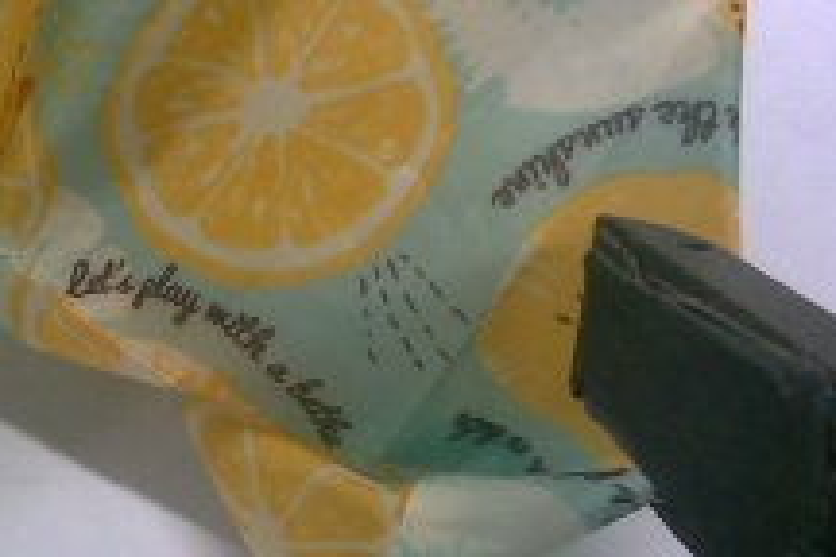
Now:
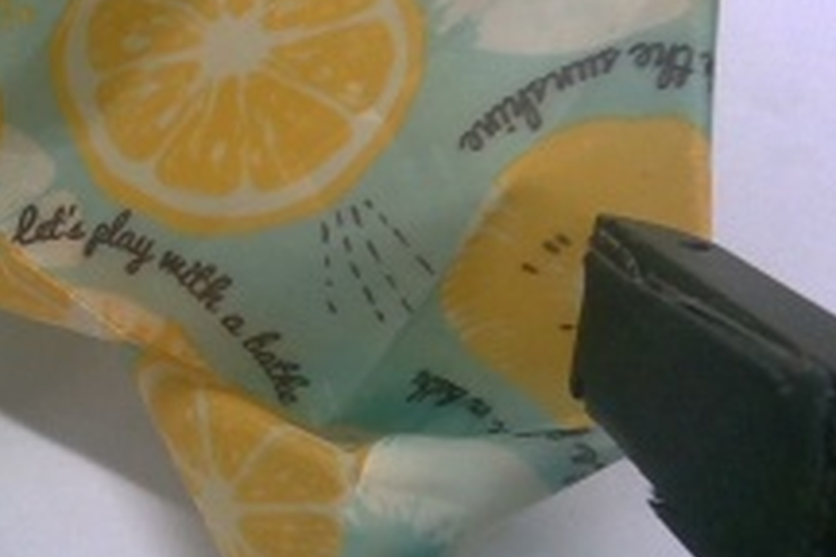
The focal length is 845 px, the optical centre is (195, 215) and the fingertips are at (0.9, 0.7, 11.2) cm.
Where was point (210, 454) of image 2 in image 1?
[258, 492]
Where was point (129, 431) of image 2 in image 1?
[182, 471]
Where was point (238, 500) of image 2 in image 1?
[285, 538]
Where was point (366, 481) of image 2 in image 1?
[409, 520]
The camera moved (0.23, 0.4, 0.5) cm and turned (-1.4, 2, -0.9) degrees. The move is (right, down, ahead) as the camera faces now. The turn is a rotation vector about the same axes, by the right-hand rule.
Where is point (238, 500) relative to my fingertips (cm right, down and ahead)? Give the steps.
Match in image 1: (285, 538)
Lens distortion: small
With the camera's turn undone = (285, 538) rotated by (1.4, -2, 0.9) degrees = (250, 515)
Shift in y = 515 - 500 = 15 px
Pixels from centre = 515 - 215 = 300 px
Depth = (focal length × move down - pixels from centre × move ahead) / shift = (845 × 0.4 - 300 × 0.5) / 15 = (338 - 150) / 15 = 188 / 15 = 12.5 cm
Right of the camera = (x - centre x) × depth / focal length = (238 - 195) × 12.5 / 845 = 0.6 cm
Down from the camera = (y - centre y) × depth / focal length = (500 - 215) × 12.5 / 845 = 4.2 cm
Offset = (right, down, depth) - fingertips = (0.6, 4.2, 12.5) - (0.9, 0.7, 11.2) = (-0.3, 3.5, 1.3) cm
Would closing now pinch that exact spot? no
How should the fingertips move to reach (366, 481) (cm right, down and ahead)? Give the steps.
Match in image 1: (409, 520)
Lens distortion: small
With the camera's turn undone = (409, 520) rotated by (1.4, -2, 0.9) degrees = (372, 498)
Shift in y = 498 - 481 = 17 px
Pixels from centre = 498 - 215 = 283 px
Depth = (focal length × move down - pixels from centre × move ahead) / shift = (845 × 0.4 - 283 × 0.5) / 17 = (338 - 141.5) / 17 = 196.5 / 17 = 11.6 cm
Right of the camera = (x - centre x) × depth / focal length = (366 - 195) × 11.6 / 845 = 2.3 cm
Down from the camera = (y - centre y) × depth / focal length = (481 - 215) × 11.6 / 845 = 3.7 cm
Offset = (right, down, depth) - fingertips = (2.3, 3.7, 11.6) - (0.9, 0.7, 11.2) = (1.4, 3.0, 0.4) cm
Would closing now pinch that exact spot? no
